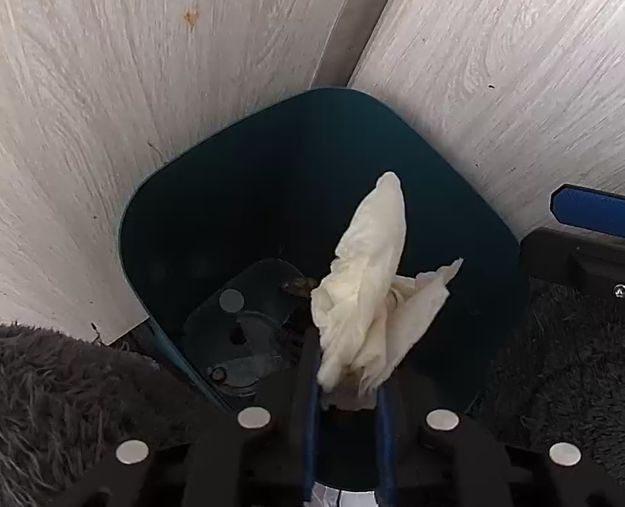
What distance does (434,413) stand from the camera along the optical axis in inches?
3.09

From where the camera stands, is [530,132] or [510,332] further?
[530,132]

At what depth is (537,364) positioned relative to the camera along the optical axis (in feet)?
0.625

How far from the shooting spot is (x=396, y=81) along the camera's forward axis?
0.307 metres

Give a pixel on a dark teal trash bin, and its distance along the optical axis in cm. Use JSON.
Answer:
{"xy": [284, 171], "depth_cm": 34.2}

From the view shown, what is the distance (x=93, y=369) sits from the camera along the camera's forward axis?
12.0 cm

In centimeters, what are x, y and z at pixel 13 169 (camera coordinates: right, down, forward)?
(-15.0, -3.9, 15.7)

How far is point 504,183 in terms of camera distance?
284 mm

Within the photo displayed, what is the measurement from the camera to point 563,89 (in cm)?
20.4

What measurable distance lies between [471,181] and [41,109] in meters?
0.301

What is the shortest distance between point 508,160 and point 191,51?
22.9 centimetres

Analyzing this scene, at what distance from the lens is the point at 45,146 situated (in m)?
0.164

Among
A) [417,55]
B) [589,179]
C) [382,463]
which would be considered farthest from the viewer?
[417,55]

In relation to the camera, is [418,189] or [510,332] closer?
[510,332]

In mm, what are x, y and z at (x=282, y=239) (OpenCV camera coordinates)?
(-34, -17, 466)

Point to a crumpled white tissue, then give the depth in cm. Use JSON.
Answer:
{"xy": [369, 290], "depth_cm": 10.5}

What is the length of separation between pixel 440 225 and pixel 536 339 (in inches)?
5.61

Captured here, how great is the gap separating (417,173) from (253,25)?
16.8cm

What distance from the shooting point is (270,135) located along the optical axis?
27.6 cm
